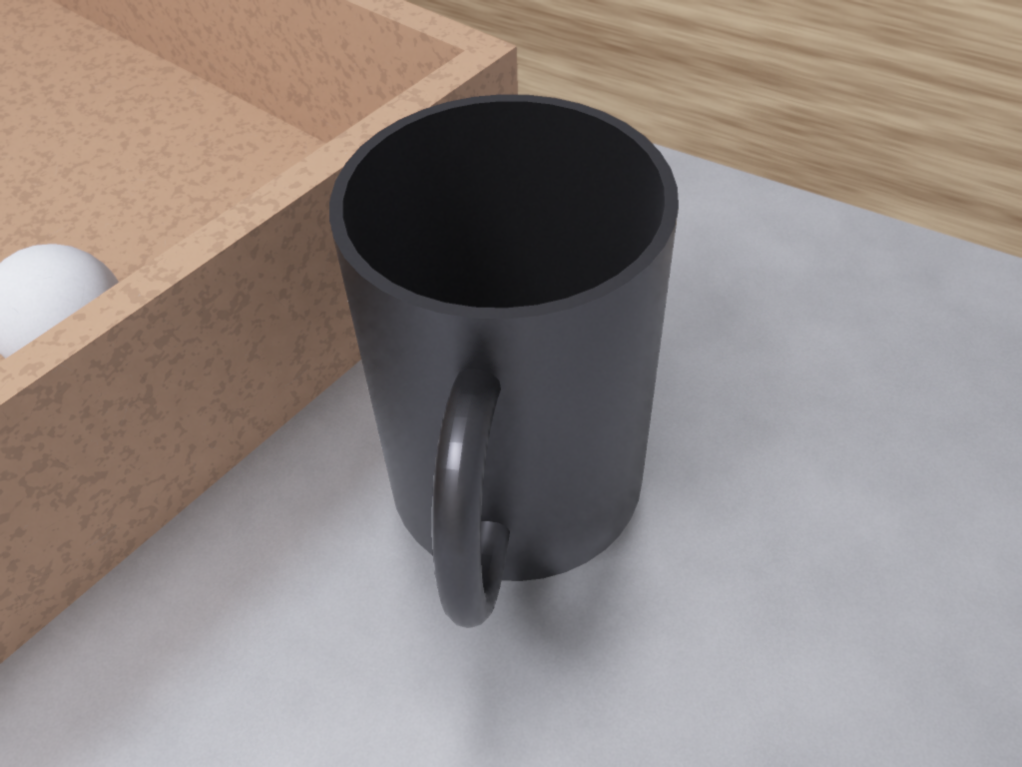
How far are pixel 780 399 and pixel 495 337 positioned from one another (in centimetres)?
14.8

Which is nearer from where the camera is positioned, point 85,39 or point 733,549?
point 733,549

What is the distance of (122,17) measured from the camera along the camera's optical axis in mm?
445

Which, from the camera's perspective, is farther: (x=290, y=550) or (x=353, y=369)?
(x=353, y=369)

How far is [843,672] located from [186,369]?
0.193 m

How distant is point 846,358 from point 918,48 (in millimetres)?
389

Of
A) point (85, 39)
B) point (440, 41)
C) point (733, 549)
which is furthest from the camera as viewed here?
point (85, 39)

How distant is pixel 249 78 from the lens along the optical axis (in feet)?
1.330

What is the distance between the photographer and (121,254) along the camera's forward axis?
357 millimetres

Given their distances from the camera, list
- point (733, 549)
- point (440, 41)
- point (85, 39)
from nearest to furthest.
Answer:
1. point (733, 549)
2. point (440, 41)
3. point (85, 39)

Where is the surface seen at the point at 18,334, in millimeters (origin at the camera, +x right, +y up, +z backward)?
(-150, 15, -288)

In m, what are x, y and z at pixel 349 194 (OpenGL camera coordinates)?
(-0.037, 0.043, -0.216)

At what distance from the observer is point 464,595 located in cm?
19.8

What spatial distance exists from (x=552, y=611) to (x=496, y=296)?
0.307 ft

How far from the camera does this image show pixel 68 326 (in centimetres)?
23.2

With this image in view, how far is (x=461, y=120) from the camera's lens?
235 mm

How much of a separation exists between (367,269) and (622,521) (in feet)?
0.380

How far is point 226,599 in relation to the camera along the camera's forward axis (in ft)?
0.872

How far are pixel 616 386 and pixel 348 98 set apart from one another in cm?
20.7

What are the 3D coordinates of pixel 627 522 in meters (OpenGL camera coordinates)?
(0.034, -0.041, -0.276)

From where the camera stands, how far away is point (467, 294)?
11.03 inches

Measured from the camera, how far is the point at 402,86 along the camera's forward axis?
1.115 ft
